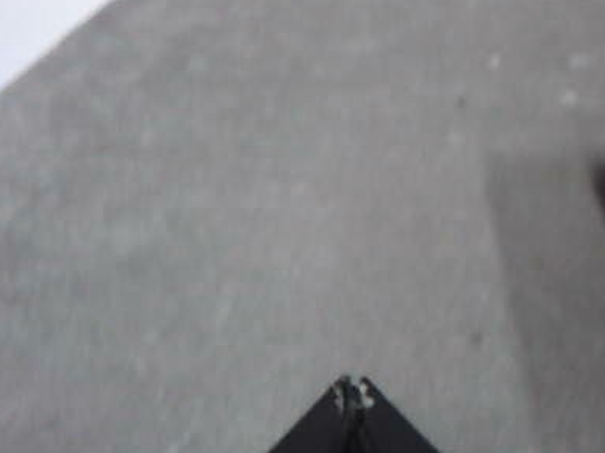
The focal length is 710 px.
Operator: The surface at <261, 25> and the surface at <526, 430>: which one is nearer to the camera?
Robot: surface at <526, 430>
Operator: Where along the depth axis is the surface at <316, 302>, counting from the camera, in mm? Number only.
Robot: 327
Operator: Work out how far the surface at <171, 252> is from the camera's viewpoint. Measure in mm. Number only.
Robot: 365
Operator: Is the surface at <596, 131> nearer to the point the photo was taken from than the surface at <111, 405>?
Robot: No.
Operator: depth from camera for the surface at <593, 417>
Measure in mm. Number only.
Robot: 262
